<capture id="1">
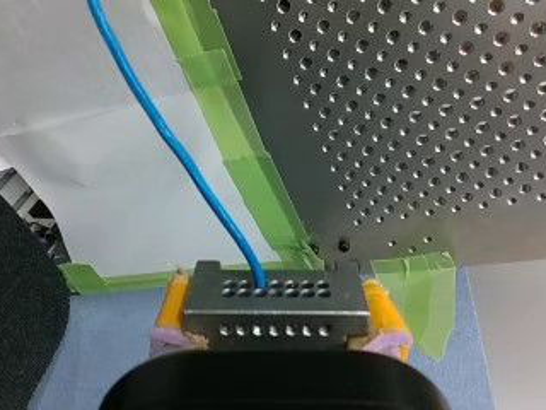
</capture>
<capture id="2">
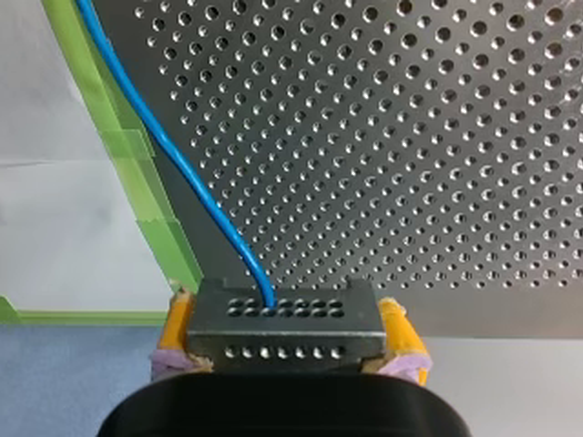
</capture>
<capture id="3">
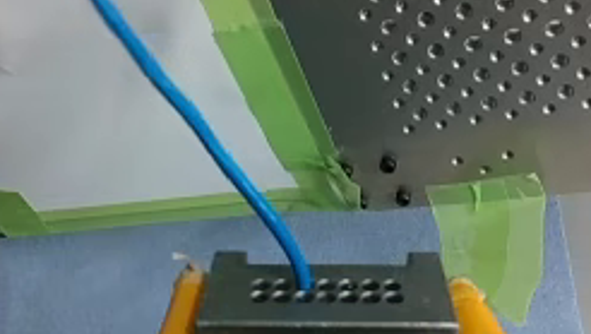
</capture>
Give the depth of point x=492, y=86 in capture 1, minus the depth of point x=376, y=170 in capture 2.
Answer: -67 mm
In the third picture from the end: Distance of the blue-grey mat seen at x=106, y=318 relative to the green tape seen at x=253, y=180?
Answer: 382 mm
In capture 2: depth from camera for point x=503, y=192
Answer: 393 mm
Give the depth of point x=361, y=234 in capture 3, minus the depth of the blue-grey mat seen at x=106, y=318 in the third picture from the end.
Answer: -108 mm
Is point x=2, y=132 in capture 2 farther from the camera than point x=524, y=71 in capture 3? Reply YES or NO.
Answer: YES
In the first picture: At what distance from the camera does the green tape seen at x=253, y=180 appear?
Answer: 440 mm
